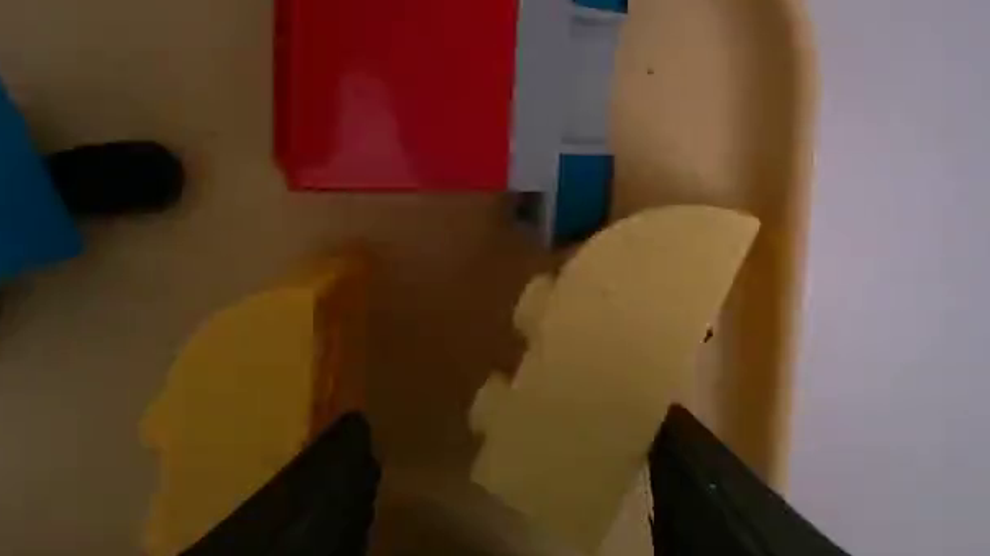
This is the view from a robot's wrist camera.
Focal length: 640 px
<question>Tell me: right or left, which direction moves the gripper away from the red block at 392,25? Return JSON.</question>
<answer>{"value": "right"}</answer>
<question>Should the gripper go up or down in the frame to approach the red block at 392,25? Return JSON.</question>
<answer>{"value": "up"}</answer>
